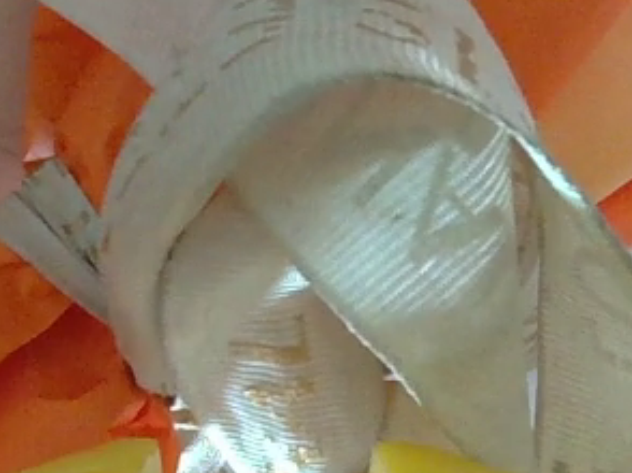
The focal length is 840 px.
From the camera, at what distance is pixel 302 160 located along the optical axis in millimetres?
81

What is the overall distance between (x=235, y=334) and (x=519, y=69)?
1.66 inches

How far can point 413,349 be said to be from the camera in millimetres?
88

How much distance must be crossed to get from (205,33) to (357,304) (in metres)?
0.031

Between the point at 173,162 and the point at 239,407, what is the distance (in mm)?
30

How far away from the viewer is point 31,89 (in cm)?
11.5

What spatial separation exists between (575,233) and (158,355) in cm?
4.6

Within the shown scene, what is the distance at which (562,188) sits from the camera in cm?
8.4

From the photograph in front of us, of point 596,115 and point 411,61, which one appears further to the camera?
point 596,115

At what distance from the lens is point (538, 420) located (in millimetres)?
93

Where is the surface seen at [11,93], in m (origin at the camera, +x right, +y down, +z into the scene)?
(-0.044, -0.021, 0.118)

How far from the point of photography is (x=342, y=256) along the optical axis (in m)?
0.083

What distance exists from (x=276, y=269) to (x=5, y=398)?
42 millimetres

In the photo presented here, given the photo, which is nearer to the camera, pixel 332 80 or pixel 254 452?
pixel 332 80

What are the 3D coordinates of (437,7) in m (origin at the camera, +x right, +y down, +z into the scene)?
(0.012, -0.022, 0.081)

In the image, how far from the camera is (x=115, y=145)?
99 mm

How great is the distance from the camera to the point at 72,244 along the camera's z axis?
0.334ft

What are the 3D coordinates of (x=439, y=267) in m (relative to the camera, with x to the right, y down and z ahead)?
(0.012, 0.003, 0.084)

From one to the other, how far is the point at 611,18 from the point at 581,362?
37 mm

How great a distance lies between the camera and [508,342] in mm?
90

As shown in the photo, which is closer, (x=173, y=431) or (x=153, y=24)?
(x=153, y=24)
